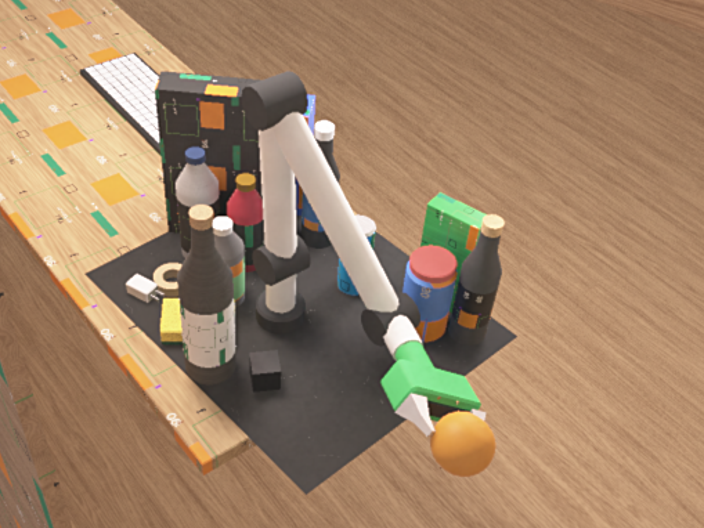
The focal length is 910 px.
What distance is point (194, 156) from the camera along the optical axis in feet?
4.584

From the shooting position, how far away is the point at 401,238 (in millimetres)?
2853

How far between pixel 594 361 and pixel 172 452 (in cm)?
118.0

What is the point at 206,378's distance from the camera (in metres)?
1.321

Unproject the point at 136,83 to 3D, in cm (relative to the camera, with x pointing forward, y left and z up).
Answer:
(186.2, 44.0, 36.8)

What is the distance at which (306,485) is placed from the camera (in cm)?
121.8

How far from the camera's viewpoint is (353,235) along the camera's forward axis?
4.098ft

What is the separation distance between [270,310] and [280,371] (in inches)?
5.07

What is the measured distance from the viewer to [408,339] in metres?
1.266

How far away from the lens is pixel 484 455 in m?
1.115

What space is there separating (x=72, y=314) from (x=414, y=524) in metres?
1.119

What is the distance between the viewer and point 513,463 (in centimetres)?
226.4

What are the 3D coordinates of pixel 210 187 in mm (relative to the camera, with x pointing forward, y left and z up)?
(1430, 222, 120)

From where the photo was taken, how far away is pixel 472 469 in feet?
3.663

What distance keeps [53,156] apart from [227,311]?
65.1 centimetres

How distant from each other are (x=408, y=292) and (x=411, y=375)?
0.219 m

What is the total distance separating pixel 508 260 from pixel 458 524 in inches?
37.71

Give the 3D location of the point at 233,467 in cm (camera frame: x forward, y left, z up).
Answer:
(219.4, 29.1, -49.9)
